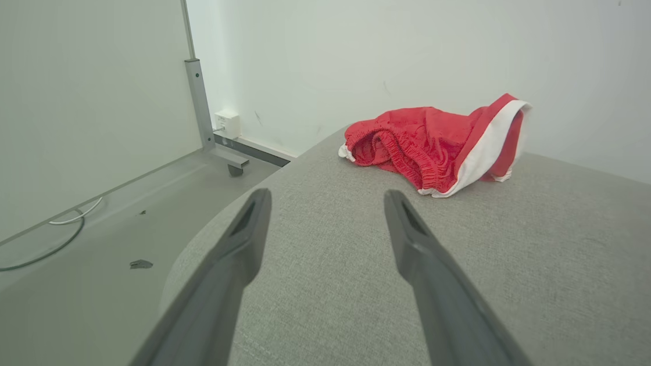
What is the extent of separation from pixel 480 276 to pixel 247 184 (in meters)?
0.855

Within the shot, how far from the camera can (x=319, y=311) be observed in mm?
245

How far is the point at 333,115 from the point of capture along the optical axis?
862 millimetres

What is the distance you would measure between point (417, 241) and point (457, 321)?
0.024 meters

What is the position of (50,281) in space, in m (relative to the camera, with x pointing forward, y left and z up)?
(0.648, 0.666, -0.241)

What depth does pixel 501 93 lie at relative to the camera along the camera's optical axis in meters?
0.616

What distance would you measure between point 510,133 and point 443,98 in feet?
1.286

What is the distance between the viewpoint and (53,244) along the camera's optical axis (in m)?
0.753

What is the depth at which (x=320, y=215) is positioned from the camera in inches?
13.05

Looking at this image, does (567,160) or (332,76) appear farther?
(332,76)

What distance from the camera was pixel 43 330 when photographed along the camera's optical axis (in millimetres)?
551

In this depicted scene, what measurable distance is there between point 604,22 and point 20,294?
1.338m

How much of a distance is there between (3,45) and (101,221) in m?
0.512

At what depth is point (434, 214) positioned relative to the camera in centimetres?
32.3

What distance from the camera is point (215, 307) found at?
0.065 metres

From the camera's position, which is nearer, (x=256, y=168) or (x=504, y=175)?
(x=504, y=175)

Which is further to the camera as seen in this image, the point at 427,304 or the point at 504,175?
the point at 504,175

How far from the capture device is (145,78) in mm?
773

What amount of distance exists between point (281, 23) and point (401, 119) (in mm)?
593

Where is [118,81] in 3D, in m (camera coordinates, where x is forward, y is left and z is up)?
(0.720, 0.557, 0.274)

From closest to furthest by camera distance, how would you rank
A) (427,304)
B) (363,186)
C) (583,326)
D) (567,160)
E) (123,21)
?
(427,304) → (583,326) → (363,186) → (567,160) → (123,21)

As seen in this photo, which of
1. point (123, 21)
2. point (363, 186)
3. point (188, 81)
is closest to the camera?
point (363, 186)

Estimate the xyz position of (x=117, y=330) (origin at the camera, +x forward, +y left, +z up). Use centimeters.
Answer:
(56.1, 42.2, -30.2)
